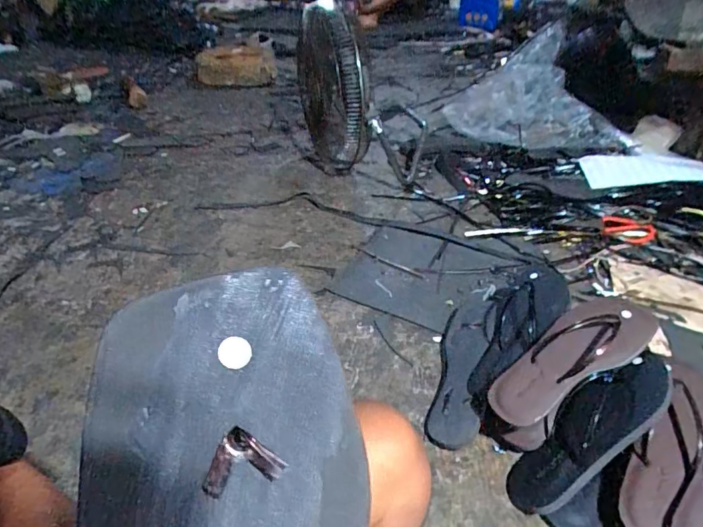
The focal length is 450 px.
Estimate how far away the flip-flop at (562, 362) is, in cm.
59.2
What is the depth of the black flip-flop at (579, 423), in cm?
55.4
